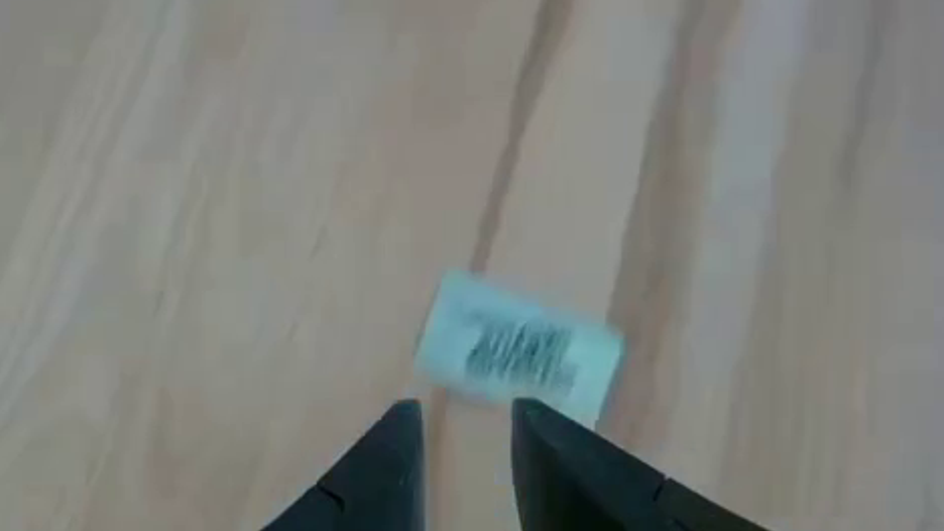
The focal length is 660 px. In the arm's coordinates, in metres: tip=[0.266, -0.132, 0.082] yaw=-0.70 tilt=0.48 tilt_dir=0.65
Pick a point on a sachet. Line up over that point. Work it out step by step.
Sachet: at (521, 348)
Going straight down, the gripper lands at: (404, 406)
Gap right in the picture ~ 0.036 m
Gap up in the picture ~ 0.017 m
Picture right, in the arm's axes = (cos(yaw), sin(yaw)) = (cos(-0.70), sin(-0.70)) = (0.765, -0.644)
Picture up, in the arm's axes = (-sin(yaw), cos(yaw)) = (0.644, 0.765)
Move = gap right * picture right + gap up * picture up = 0.036 * (0.765, -0.644) + 0.017 * (0.644, 0.765) = (0.038, -0.010) m
Goal = tip + move = (0.266, -0.132) + (0.038, -0.010) = (0.304, -0.142) m
Length of the move = sqrt(0.038**2 + (-0.010)**2) = 0.039 m
Already lined up (within 0.02 m)? 0.039 >= 0.02, so no
